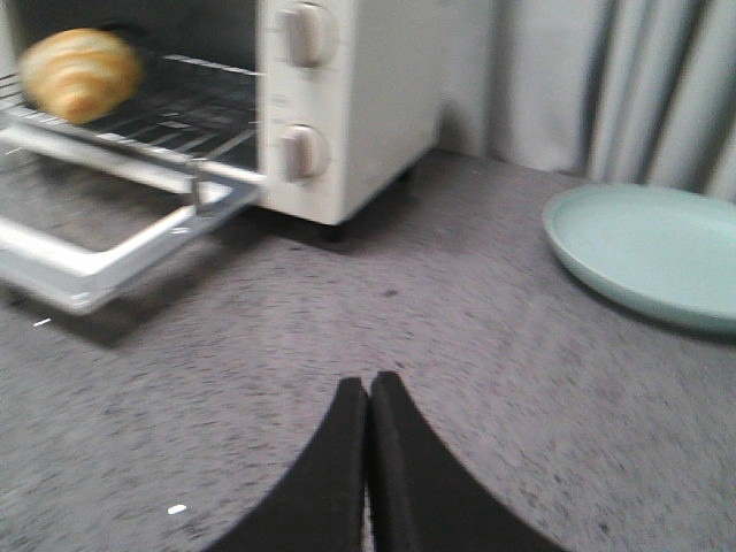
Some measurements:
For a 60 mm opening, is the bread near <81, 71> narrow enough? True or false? False
